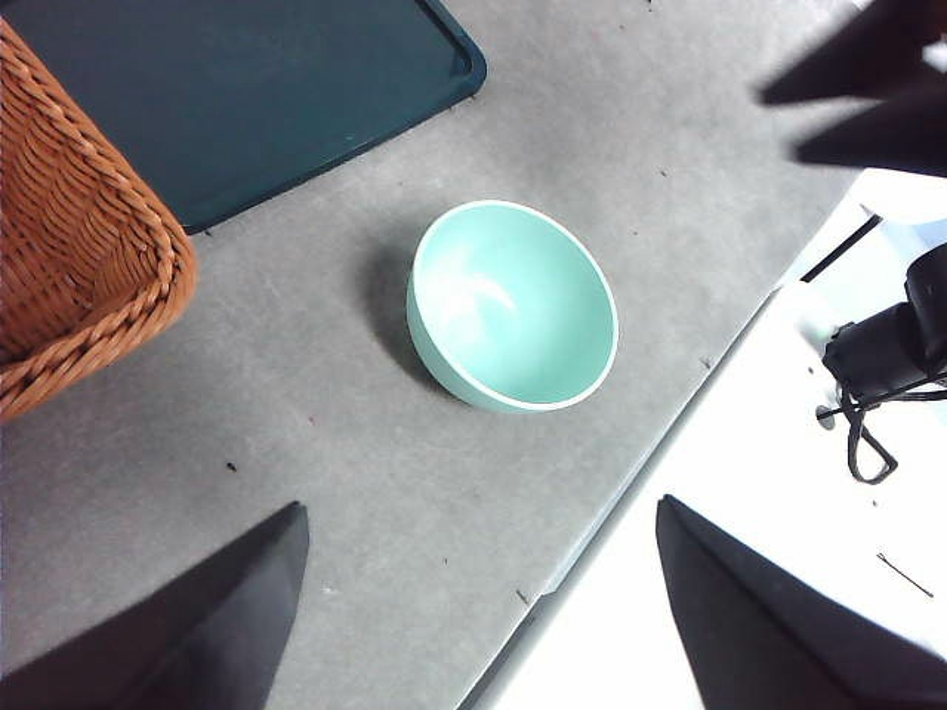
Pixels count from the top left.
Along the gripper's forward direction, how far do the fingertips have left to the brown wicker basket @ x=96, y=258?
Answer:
0.177 m
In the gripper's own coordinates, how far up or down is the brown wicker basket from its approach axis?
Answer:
up 0.010 m
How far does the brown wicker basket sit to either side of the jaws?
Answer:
left 0.165 m
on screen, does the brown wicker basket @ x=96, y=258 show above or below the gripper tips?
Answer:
above
